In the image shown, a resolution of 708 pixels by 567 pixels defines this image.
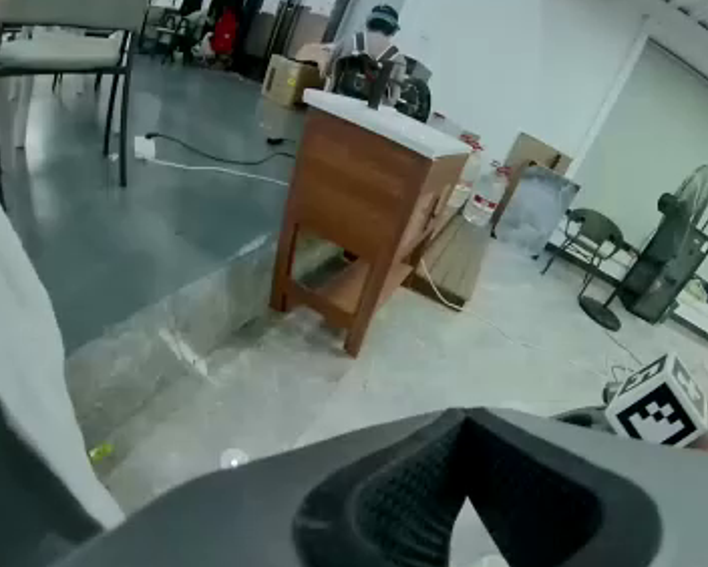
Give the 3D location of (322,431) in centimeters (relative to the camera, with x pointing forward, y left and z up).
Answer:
(88.9, 10.7, -43.0)

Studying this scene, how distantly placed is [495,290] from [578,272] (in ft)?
5.321

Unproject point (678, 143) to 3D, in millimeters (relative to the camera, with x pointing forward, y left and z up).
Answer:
(1736, -3205, 1451)

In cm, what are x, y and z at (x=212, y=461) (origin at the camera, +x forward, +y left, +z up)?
(74.9, 38.2, -44.6)

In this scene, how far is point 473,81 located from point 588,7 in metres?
1.436

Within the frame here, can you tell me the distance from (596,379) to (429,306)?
3.440 feet

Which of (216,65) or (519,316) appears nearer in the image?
(519,316)

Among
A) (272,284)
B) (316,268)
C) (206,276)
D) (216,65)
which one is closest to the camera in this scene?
(206,276)

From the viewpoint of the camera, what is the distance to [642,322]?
2.045 meters

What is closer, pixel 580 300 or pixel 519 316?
pixel 519 316

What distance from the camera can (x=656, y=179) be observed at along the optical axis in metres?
2.007

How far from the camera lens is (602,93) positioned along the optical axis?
1.943m

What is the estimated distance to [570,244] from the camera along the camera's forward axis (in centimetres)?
241.4

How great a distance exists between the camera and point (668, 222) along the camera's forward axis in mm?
1378

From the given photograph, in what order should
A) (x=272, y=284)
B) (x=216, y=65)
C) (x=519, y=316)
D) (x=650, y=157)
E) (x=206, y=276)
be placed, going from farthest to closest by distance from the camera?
(x=216, y=65) → (x=650, y=157) → (x=519, y=316) → (x=272, y=284) → (x=206, y=276)

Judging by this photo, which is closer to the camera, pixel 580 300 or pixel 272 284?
pixel 272 284

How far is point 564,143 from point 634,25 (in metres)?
1.489

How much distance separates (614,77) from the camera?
5.938ft

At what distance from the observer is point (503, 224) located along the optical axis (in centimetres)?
252.3

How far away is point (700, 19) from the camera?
0.945 meters

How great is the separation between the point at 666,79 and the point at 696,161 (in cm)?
97.6

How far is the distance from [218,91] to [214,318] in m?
2.806

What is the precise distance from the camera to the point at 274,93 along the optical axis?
304.0cm
